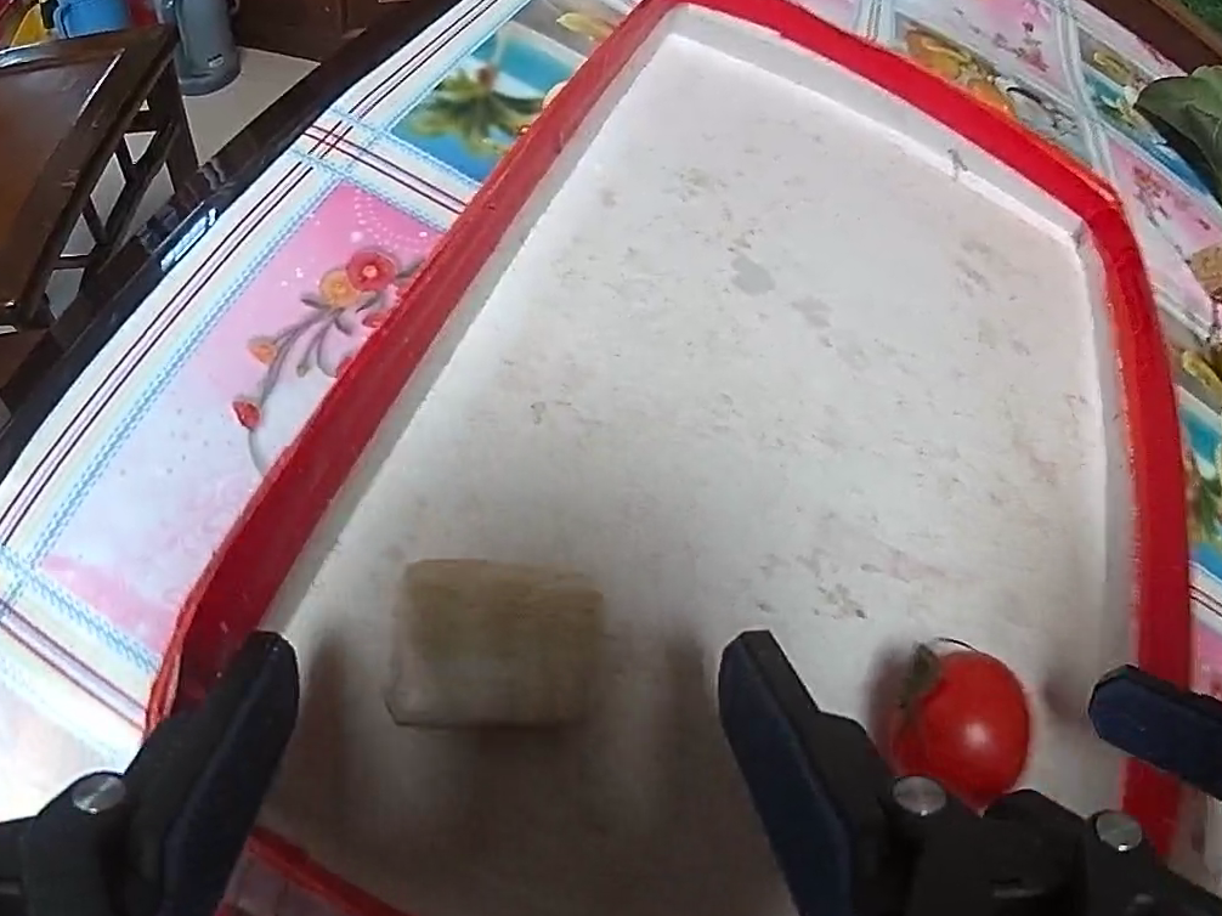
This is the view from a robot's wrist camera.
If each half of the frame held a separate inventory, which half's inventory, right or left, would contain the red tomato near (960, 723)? Right
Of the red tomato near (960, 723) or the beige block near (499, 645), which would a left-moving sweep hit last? The beige block
